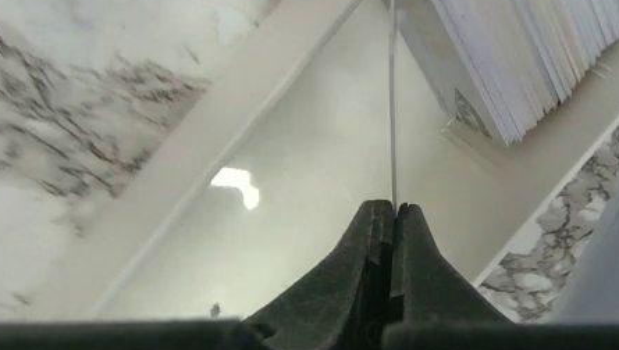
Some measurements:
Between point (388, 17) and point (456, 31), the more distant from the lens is point (388, 17).
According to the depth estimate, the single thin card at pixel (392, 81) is 25.3 cm from the camera.
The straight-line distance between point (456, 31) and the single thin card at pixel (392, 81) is 6.1 cm.
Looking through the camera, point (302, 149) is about 25.7 cm away.
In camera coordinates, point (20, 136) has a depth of 23.7 cm.
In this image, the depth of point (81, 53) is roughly 22.9 cm.
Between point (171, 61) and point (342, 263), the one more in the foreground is point (342, 263).
